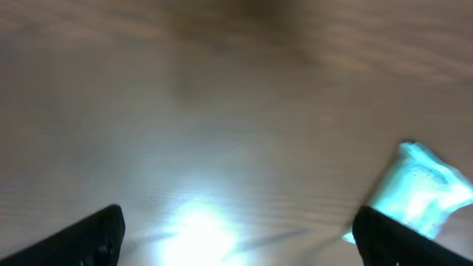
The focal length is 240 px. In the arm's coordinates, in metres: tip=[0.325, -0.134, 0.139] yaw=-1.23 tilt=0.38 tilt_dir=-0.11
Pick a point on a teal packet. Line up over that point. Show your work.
Teal packet: pixel (424, 189)
Going straight down, the gripper lands at: (211, 150)
Error right in the picture ≈ 0.240 m
Error up in the picture ≈ -0.048 m
Picture right, in the arm's axes = (cos(yaw), sin(yaw)) = (cos(-1.23), sin(-1.23)) = (0.334, -0.942)
Picture up, in the arm's axes = (-sin(yaw), cos(yaw)) = (0.942, 0.334)
Move = error right * picture right + error up * picture up = 0.240 * (0.334, -0.942) + (-0.048) * (0.942, 0.334) = (0.035, -0.242) m
New position = tip + move = (0.325, -0.134) + (0.035, -0.242) = (0.360, -0.376) m
Distance to move = sqrt(0.035^2 + (-0.242)^2) = 0.245 m
Lined up already (within 0.02 m)? 0.245 >= 0.02, so no
